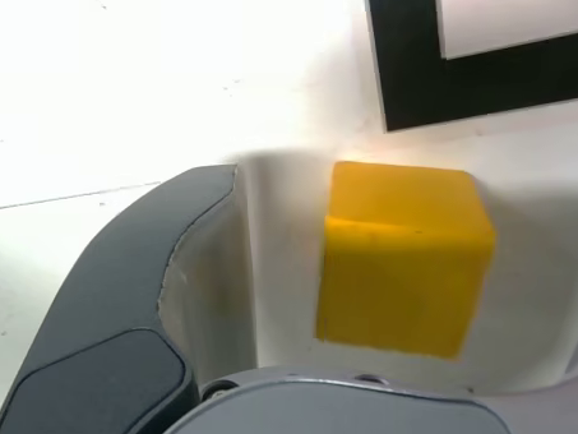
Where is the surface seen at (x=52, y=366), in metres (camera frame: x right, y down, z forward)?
(-0.034, 0.022, 0.069)

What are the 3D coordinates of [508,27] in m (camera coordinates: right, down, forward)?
(0.058, -0.050, 0.137)

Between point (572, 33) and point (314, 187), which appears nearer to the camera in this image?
point (572, 33)

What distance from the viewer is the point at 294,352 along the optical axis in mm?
200

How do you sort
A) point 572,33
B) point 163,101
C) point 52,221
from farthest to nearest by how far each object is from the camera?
point 52,221
point 163,101
point 572,33

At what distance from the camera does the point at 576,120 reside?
5.77 inches

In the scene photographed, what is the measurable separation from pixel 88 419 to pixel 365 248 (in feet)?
0.266

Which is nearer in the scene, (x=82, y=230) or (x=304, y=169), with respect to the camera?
(x=304, y=169)

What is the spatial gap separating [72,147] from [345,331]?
0.367ft

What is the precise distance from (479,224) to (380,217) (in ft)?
0.077

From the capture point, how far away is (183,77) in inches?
6.04

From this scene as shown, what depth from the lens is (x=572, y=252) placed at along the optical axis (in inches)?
6.53

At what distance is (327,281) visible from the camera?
0.134m

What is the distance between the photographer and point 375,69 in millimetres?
146

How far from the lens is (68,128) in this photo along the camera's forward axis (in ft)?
0.545

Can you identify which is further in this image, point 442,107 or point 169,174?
point 169,174

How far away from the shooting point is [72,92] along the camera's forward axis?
16.0 cm

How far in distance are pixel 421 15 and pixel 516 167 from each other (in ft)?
0.175

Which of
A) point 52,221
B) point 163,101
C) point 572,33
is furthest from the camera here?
point 52,221

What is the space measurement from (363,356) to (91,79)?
0.458ft

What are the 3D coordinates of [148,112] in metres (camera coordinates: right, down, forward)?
(-0.046, -0.034, 0.160)

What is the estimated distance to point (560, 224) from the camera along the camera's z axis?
162mm
